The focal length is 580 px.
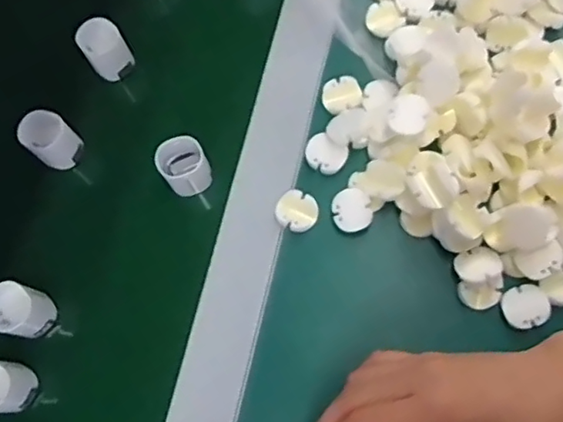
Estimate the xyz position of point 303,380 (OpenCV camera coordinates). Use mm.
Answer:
(14, 108, 372)

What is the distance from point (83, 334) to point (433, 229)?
25.3 centimetres

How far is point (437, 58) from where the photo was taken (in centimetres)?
36.2

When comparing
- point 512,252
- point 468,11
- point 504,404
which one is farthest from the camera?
point 468,11

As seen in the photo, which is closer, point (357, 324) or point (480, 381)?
point (480, 381)

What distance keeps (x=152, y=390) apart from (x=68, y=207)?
0.475 feet

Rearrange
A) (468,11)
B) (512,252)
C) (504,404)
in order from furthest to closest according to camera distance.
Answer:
1. (468,11)
2. (512,252)
3. (504,404)

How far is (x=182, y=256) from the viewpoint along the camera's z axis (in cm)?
44.8

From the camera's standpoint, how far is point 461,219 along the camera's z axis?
34.7 centimetres

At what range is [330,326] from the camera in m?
0.382

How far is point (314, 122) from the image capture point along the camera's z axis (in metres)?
0.403

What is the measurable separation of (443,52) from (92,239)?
0.273m

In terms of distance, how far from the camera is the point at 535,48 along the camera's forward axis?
362 mm

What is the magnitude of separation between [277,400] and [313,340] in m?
0.044

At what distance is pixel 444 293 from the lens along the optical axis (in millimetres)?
371

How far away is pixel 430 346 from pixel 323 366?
2.77 inches

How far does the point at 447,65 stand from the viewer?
359mm

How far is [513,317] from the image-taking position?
35.0cm

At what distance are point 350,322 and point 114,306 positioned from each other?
6.75 inches

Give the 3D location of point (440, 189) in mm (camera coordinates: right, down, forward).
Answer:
(94, -13, 343)

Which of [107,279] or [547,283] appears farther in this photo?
[107,279]

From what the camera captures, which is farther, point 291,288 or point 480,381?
point 291,288

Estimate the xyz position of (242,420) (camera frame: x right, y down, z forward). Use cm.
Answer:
(-2.4, 12.6, 35.3)
